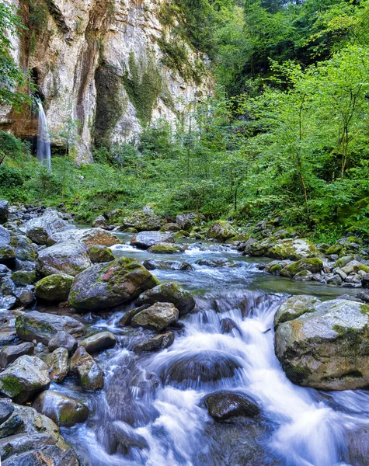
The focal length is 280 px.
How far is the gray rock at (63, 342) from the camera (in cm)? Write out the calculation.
Edges: (48, 343), (77, 343)
Real size ~ 31.6 cm
Size in pixels = 77 - 48 = 29 px
Distance = focal length * real size / size in pixels = 280 * 31.6 / 29 = 305.1 cm
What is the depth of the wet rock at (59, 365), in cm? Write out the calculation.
Edges: (58, 347), (58, 382)
Real size ~ 34.9 cm
Size in pixels = 382 - 347 = 35 px
Distance = focal length * real size / size in pixels = 280 * 34.9 / 35 = 279.2 cm
